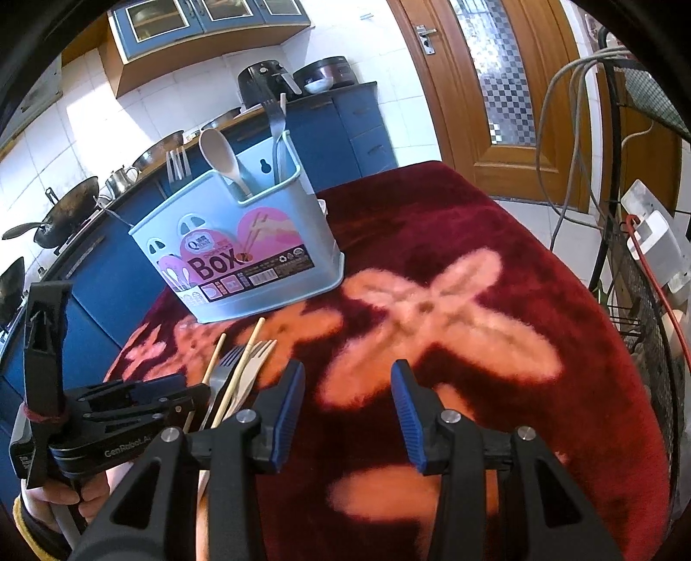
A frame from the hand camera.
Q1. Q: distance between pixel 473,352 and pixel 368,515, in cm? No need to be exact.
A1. About 10 centimeters.

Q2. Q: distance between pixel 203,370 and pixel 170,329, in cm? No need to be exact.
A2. About 14 centimeters.

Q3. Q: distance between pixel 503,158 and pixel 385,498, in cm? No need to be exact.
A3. About 153 centimeters.

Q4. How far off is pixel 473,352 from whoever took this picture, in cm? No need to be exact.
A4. About 14 centimeters.

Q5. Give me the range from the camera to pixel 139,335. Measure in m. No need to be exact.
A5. About 0.32 meters.

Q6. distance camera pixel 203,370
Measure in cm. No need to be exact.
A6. About 21 centimeters.

